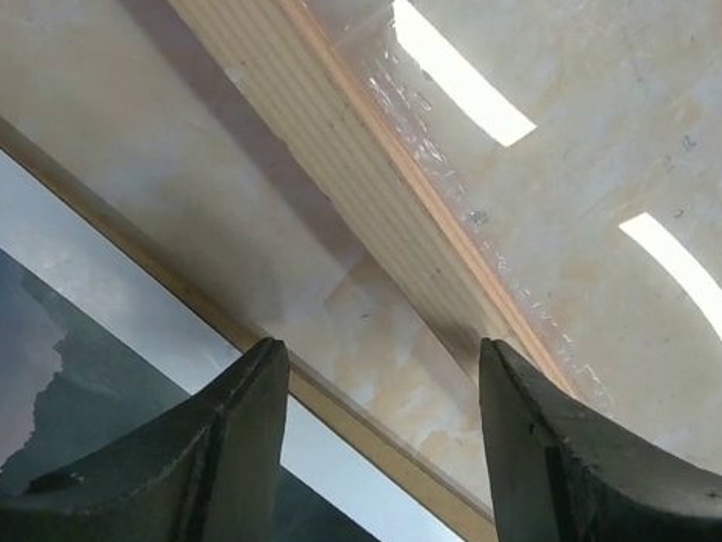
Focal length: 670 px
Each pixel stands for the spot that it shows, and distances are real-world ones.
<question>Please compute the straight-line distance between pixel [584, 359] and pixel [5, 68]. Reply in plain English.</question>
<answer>15.7 centimetres</answer>
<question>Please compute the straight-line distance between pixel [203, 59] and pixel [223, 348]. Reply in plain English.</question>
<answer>6.5 centimetres</answer>
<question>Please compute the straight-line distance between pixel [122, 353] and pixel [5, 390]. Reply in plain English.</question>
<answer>2.6 centimetres</answer>
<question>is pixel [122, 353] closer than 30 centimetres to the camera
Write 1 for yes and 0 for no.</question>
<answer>1</answer>
